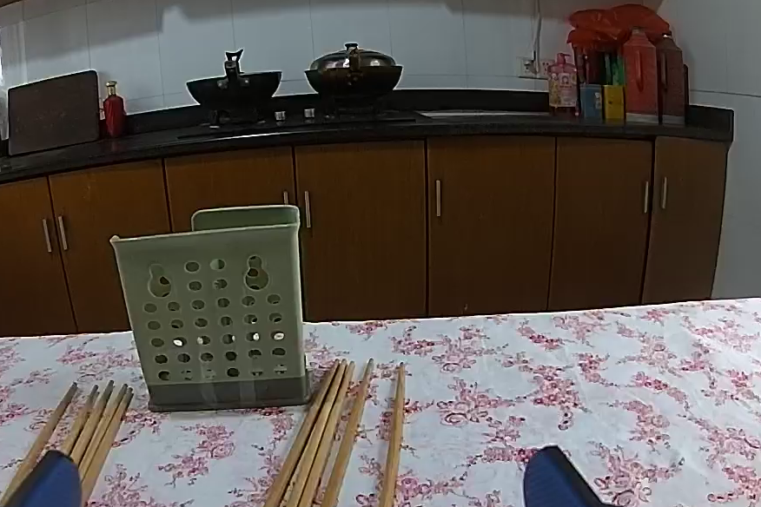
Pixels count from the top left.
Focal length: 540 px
In reality, the green perforated utensil holder is 12.8 centimeters wide.
Looking through the camera, the green perforated utensil holder is about 37.7 centimeters away.
